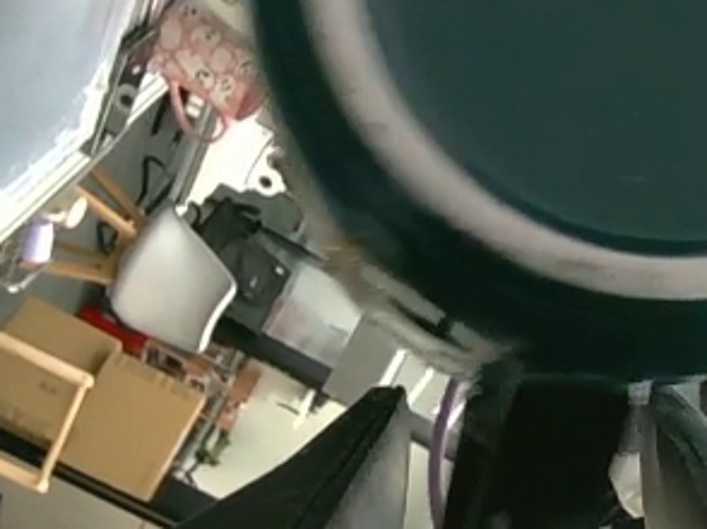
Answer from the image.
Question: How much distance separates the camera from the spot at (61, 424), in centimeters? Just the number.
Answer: 366.9

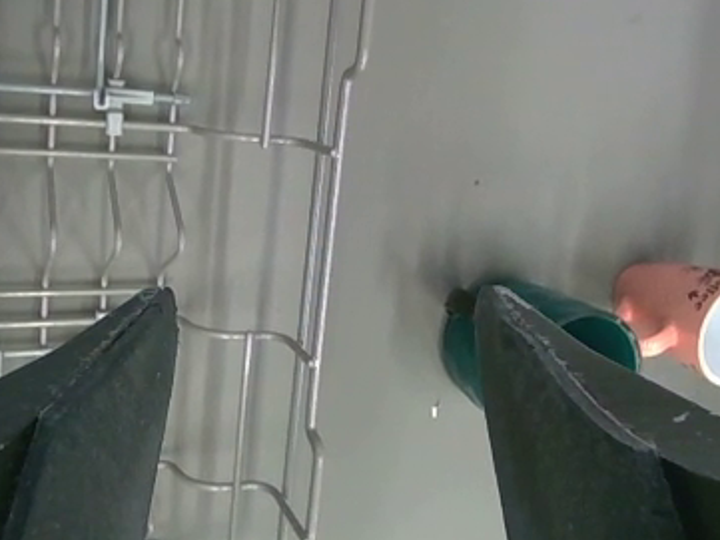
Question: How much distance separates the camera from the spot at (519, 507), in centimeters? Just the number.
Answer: 12.2

